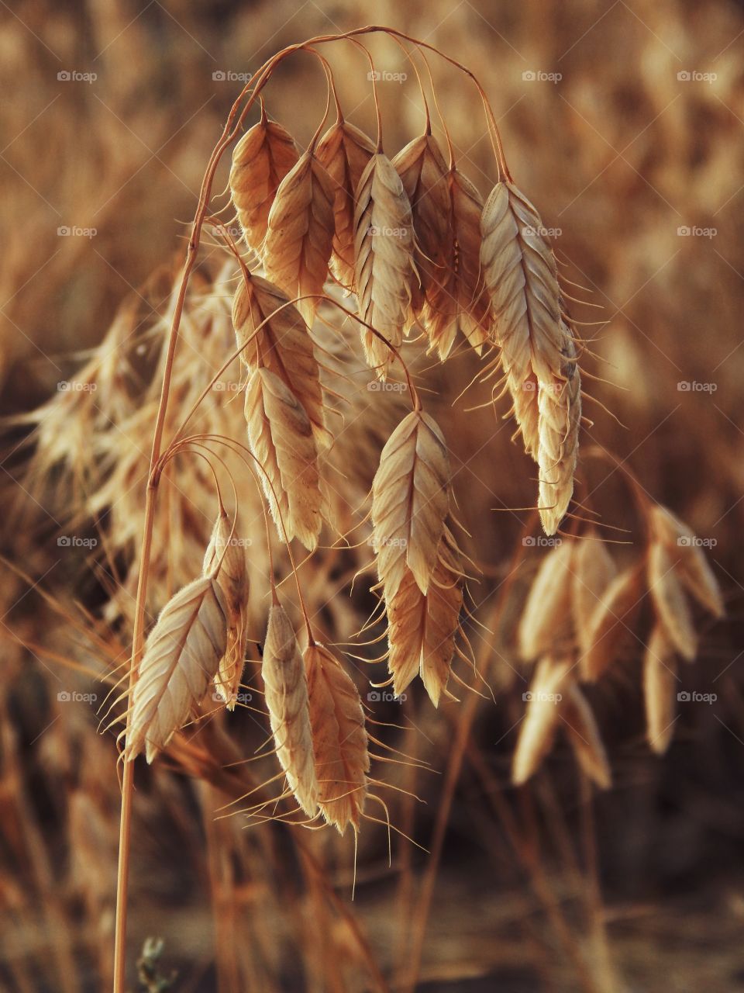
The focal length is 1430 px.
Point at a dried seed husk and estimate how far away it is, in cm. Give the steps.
Location: (382, 259)
Endpoints: (380, 152), (384, 378)
Size in pixels = sqrt((384 - 380)^2 + (378 - 152)^2) = 226 px
Actual size ≈ 2.2 cm
Distance = focal length * actual size / size in pixels = 1430 * 2.2 / 226 = 13.9 cm
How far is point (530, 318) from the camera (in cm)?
13.7
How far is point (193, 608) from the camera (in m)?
0.14
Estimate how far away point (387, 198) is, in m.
0.14
